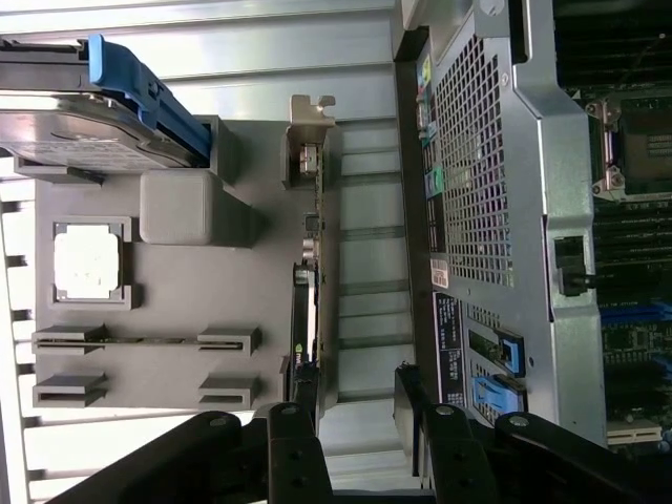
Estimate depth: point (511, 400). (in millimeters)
162 millimeters from the camera.
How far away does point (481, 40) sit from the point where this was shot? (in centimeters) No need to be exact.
It's roughly 17 centimeters from the lens.
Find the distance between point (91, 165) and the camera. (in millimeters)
Maybe 250 millimeters.
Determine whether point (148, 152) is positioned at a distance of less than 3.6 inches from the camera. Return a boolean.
false
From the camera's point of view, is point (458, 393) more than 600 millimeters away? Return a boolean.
false
